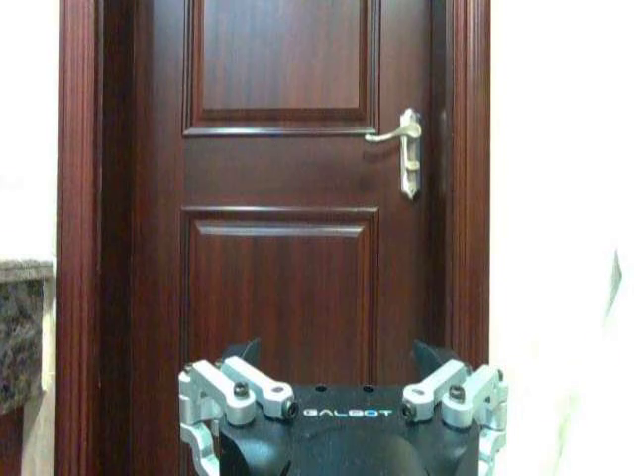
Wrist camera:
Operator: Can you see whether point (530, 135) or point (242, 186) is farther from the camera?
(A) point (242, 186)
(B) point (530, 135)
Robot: A
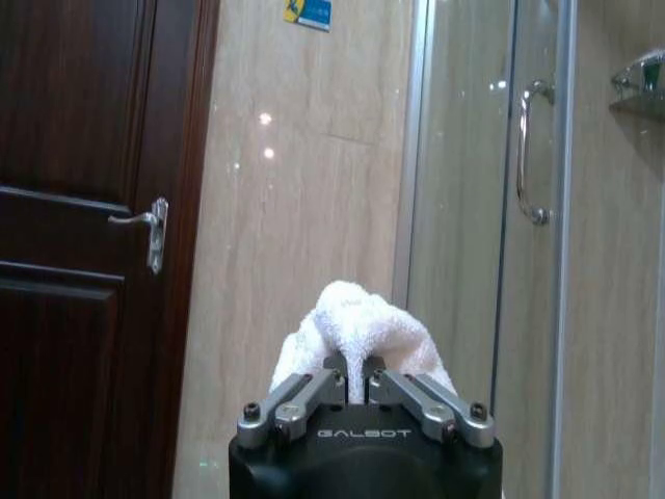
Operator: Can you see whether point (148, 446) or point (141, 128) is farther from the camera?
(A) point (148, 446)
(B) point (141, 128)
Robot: B
